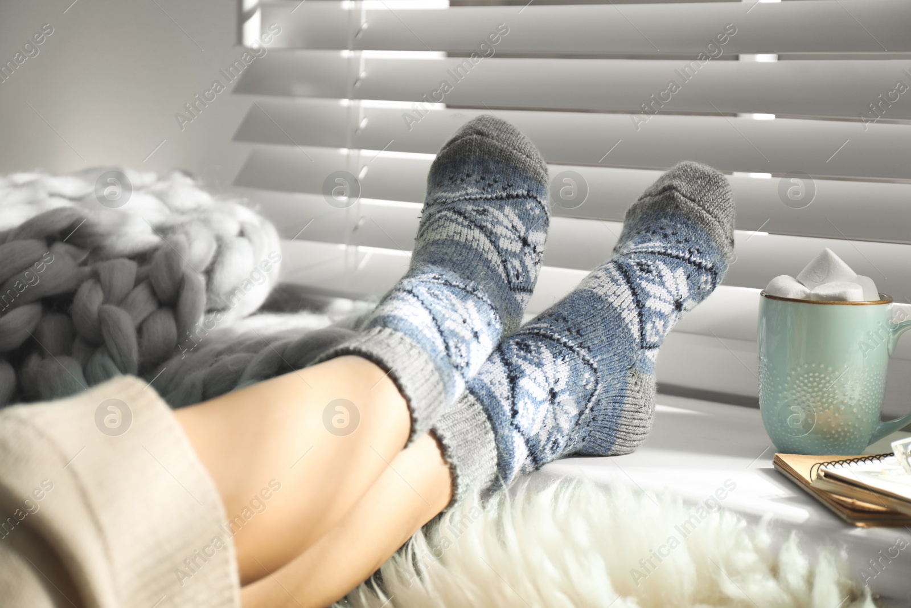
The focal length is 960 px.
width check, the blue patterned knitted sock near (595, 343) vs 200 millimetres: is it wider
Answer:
no
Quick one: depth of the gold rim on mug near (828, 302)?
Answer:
639 millimetres
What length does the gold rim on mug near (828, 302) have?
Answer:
90 millimetres
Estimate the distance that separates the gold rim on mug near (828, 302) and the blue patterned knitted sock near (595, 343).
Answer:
178 millimetres
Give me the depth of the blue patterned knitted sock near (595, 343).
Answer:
745 millimetres
